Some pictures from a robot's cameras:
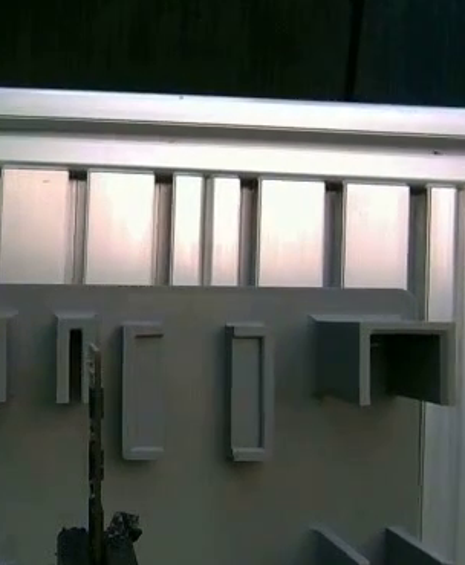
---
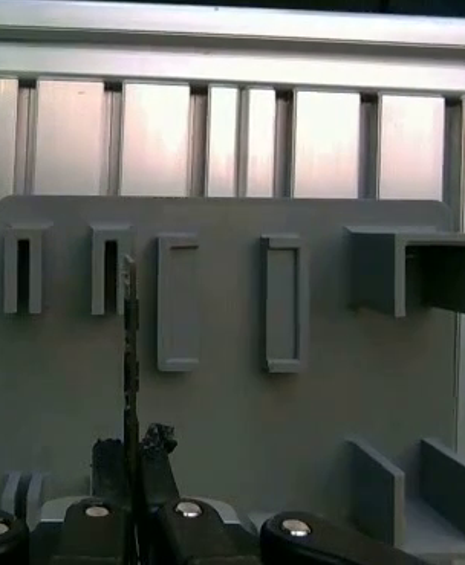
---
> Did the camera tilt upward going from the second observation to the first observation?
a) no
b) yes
b
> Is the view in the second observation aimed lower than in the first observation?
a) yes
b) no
a
